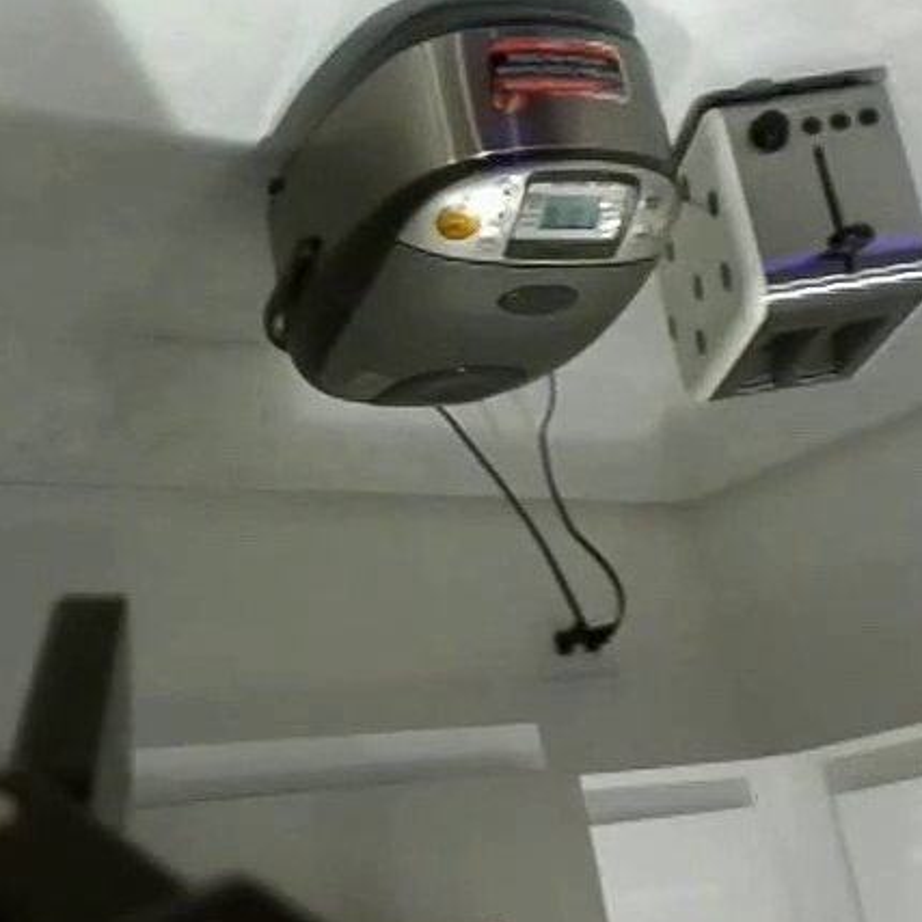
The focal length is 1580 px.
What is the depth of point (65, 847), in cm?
11.2
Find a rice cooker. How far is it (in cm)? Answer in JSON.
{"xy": [473, 201], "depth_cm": 99.4}
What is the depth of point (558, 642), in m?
1.722
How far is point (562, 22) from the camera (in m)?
1.033
